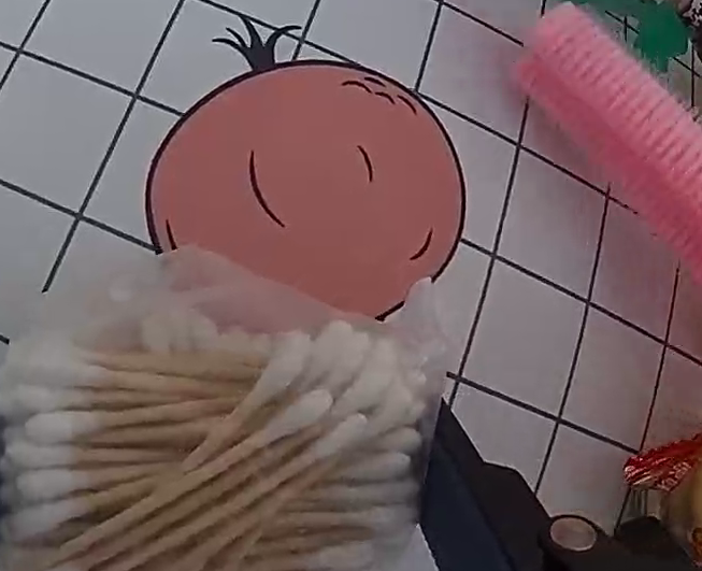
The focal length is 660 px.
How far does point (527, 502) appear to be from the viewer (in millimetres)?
91

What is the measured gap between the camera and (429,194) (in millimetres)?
149

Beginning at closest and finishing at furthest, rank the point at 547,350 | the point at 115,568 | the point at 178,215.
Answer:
the point at 115,568
the point at 178,215
the point at 547,350

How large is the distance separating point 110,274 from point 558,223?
0.348ft

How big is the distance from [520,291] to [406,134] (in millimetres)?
45

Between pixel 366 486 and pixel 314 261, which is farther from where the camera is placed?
pixel 314 261

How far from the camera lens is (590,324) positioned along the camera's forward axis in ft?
0.517

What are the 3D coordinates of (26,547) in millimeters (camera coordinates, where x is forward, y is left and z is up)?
(91, 49, -43)

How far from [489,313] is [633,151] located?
50 mm

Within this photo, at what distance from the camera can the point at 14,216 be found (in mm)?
121

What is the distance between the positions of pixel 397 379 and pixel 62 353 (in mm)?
54

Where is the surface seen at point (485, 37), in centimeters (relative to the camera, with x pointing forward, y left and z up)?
(16.2, -3.7, 6.3)

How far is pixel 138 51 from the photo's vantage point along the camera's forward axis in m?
0.134

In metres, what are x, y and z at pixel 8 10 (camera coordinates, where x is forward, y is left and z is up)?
(0.127, 0.076, 0.063)

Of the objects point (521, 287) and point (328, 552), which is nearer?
point (328, 552)

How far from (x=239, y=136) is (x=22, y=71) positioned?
51 millimetres

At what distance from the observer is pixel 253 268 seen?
134mm

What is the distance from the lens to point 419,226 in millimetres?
147

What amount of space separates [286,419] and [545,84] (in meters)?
0.100

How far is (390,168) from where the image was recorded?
0.484 ft

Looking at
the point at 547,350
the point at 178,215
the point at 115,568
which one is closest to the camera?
the point at 115,568

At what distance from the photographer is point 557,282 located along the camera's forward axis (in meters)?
0.156

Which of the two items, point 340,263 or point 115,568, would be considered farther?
point 340,263
